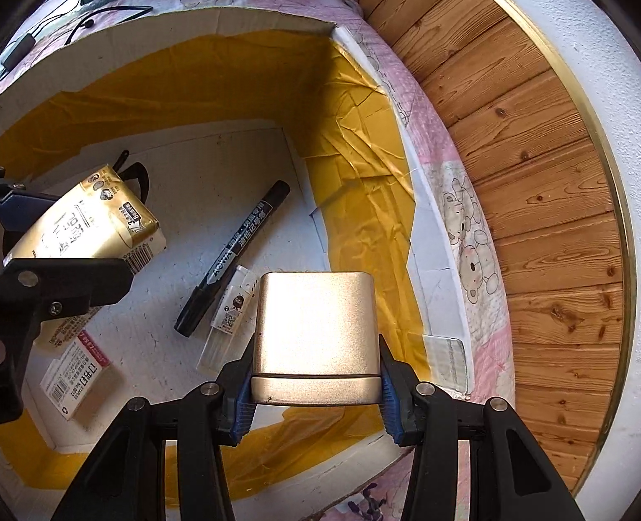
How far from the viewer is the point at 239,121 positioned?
18.4 centimetres

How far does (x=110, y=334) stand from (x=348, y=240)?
0.18m

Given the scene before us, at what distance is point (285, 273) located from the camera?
0.10m

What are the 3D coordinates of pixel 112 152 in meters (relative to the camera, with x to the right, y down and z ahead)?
(-0.162, -0.087, 0.139)

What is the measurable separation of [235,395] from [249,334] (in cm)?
10.9

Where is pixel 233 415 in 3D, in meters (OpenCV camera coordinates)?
(-0.027, 0.047, 0.065)

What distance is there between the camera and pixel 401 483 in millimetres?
207

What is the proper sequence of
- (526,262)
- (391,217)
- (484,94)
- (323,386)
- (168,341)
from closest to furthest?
(323,386)
(391,217)
(168,341)
(484,94)
(526,262)

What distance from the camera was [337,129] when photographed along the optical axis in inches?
5.64

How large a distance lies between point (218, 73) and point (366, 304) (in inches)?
6.44

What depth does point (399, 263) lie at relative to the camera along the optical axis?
13.0 centimetres

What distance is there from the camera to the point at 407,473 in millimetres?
211

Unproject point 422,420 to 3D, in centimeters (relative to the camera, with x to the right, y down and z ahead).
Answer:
(3.1, 4.8, 6.3)

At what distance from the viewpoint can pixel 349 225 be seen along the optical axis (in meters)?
0.16

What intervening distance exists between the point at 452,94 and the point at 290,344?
1.289ft

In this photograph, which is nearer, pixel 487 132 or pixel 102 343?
pixel 102 343

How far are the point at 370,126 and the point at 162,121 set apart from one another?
147 millimetres

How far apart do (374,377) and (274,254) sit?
0.13 metres

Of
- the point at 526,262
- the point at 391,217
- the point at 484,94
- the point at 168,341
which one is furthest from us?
the point at 526,262

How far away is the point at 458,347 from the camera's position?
0.331 ft

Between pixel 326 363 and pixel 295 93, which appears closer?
pixel 326 363

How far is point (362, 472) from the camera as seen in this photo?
76mm

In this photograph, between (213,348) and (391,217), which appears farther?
(213,348)
